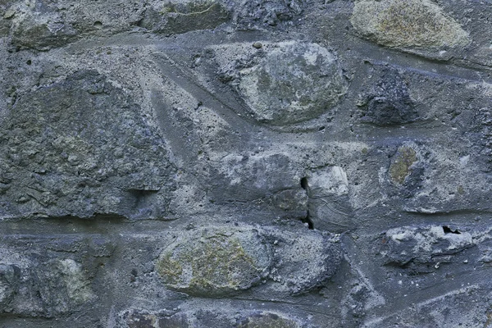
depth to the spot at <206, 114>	181 cm
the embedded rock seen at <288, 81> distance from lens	178 cm
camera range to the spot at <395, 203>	180 cm
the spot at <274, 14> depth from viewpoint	179 cm
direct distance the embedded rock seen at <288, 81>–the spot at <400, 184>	29 cm
